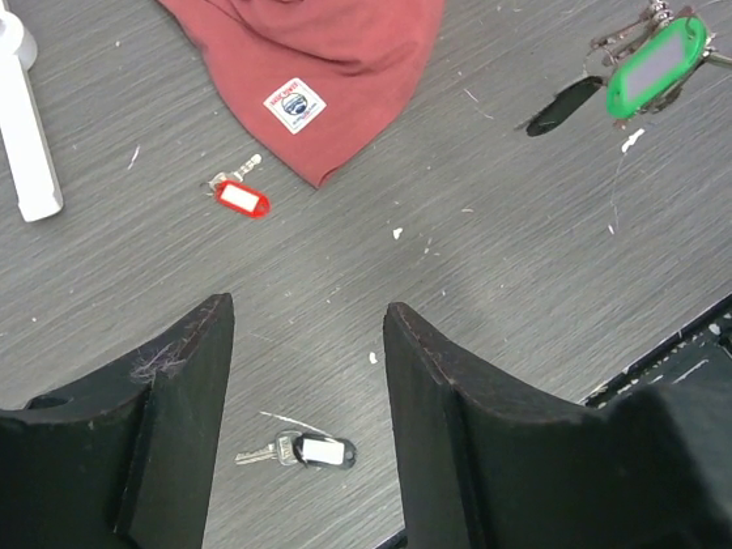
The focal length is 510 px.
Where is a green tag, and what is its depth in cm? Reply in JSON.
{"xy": [658, 68], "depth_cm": 23.1}
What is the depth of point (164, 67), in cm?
47.7
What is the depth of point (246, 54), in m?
0.469
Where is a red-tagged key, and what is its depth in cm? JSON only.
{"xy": [233, 195], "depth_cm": 43.8}
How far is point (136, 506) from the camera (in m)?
0.071
